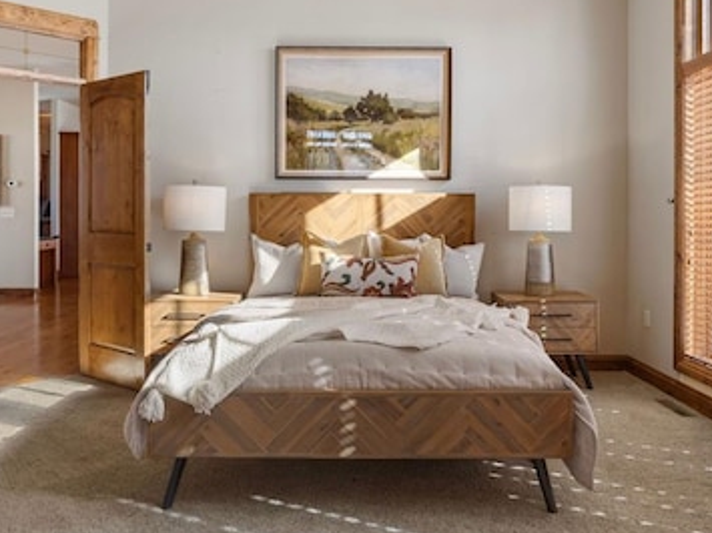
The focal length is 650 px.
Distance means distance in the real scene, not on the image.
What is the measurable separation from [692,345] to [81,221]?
429cm

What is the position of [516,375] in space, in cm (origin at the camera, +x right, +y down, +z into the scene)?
(66, 44, 273)

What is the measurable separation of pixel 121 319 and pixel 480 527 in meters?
2.91

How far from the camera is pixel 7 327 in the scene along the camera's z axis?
6.23 m

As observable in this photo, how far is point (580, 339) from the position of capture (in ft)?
14.7

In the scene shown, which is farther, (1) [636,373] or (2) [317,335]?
(1) [636,373]

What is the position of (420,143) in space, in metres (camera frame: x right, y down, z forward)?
(0.49, -0.96, 4.95)

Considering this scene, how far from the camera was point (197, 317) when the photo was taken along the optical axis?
14.4 feet

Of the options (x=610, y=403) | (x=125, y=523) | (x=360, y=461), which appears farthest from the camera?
(x=610, y=403)

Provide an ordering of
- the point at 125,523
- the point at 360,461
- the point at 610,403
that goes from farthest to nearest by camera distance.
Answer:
the point at 610,403 > the point at 360,461 > the point at 125,523

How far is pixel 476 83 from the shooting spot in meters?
4.94

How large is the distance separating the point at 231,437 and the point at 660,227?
11.1 ft

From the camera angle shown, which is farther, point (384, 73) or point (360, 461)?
point (384, 73)

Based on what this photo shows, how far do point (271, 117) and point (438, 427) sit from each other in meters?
3.04

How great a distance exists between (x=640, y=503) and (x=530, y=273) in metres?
2.05

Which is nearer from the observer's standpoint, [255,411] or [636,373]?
[255,411]

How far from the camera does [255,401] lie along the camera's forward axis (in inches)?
107

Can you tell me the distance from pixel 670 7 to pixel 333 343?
3412mm

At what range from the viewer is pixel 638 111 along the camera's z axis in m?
4.81

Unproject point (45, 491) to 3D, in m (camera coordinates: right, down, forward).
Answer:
(-1.34, 0.96, 2.84)

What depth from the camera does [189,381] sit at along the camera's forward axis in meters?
2.71

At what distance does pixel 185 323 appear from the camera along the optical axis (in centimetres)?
441

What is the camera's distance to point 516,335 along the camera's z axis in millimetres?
3159
